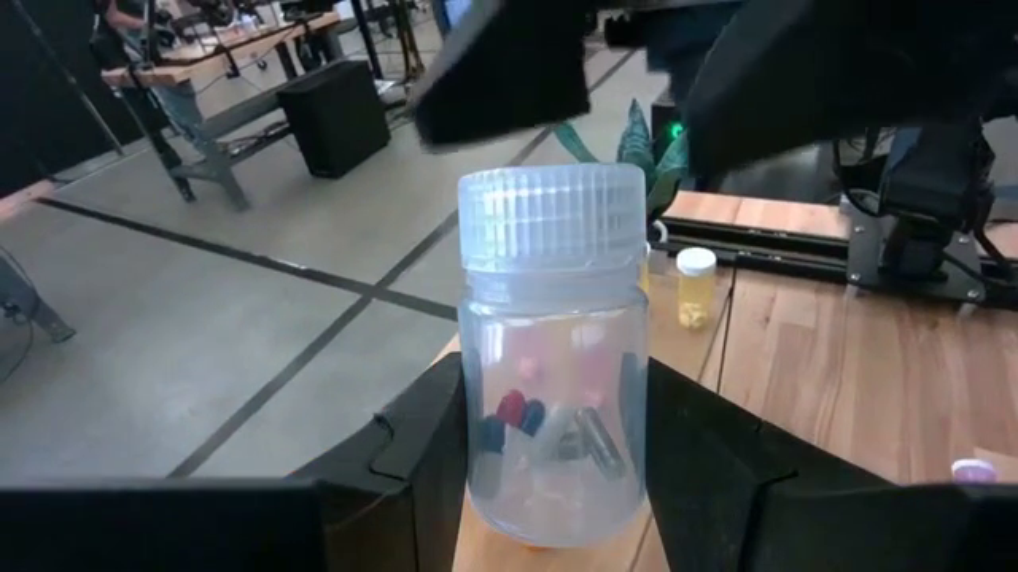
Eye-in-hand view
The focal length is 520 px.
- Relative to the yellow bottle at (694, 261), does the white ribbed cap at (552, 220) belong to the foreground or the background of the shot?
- the foreground
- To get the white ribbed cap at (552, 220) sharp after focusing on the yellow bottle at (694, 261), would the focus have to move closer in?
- yes
